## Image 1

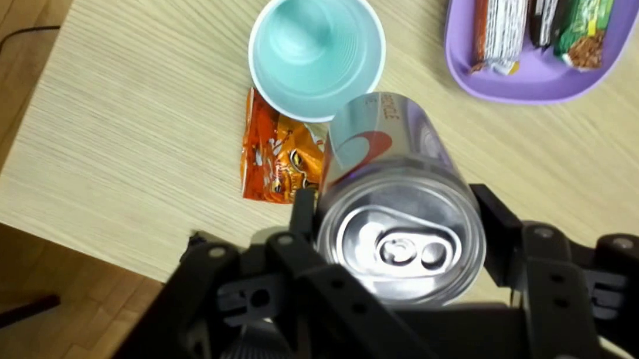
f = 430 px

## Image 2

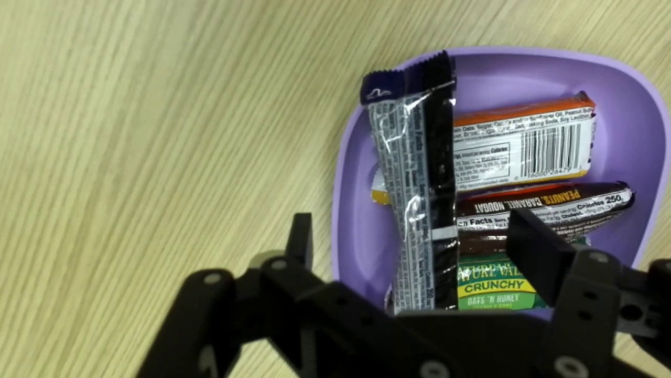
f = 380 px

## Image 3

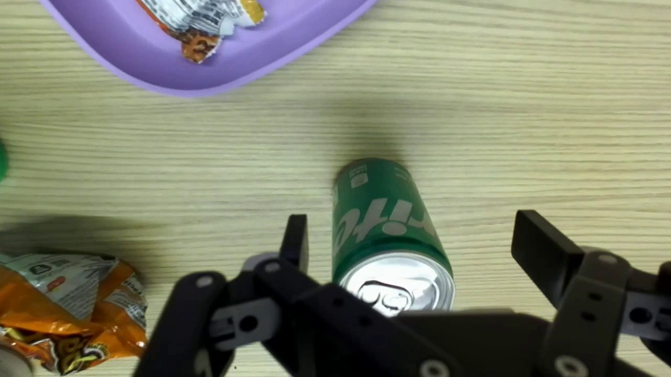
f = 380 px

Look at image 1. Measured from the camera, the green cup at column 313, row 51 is 395 millimeters away.
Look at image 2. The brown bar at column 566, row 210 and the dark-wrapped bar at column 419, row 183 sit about 92 millimeters from each other.
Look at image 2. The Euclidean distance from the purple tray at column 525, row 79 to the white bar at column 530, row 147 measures 42 millimeters.
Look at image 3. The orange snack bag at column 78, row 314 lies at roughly 226 millimeters from the camera.
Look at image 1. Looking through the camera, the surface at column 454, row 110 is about 448 millimeters away.
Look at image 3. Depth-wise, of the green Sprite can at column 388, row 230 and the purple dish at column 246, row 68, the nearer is the green Sprite can.
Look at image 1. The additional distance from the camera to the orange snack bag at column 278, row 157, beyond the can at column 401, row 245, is 238 millimeters.
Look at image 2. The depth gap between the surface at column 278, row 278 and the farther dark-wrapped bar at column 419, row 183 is 83 millimeters.
